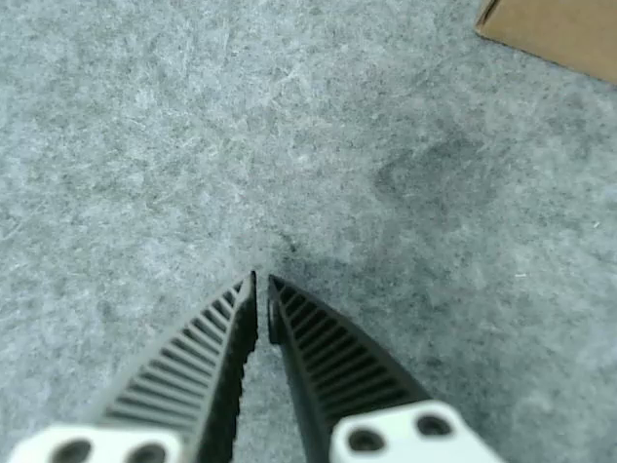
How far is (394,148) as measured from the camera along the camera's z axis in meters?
0.17

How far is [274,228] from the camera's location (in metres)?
0.17

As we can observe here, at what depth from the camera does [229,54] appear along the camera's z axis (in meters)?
0.17

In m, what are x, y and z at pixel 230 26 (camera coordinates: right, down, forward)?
(-0.030, -0.078, 0.170)

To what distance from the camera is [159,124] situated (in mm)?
167

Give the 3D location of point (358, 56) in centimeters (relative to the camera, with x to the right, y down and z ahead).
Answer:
(1.9, -6.7, 17.0)

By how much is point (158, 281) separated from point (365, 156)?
0.295ft

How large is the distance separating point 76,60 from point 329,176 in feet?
0.35

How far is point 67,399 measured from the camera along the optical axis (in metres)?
0.16

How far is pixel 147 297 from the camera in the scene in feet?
0.53

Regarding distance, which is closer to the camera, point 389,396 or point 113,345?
point 389,396

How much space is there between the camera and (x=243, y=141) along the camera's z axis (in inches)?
6.58

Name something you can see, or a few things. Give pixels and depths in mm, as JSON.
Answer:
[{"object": "grey felt counter", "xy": [144, 144], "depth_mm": 166}]

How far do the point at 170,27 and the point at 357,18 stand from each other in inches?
2.83

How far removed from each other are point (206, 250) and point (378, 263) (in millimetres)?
64

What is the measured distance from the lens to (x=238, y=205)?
0.543ft

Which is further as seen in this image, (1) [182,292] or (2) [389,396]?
(1) [182,292]
